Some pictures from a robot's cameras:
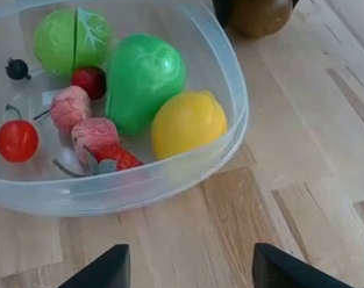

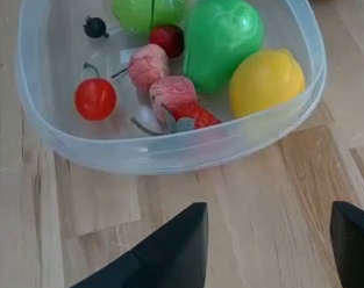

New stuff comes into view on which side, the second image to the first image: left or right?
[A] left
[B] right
B

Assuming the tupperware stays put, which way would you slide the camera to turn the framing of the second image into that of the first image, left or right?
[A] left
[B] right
B

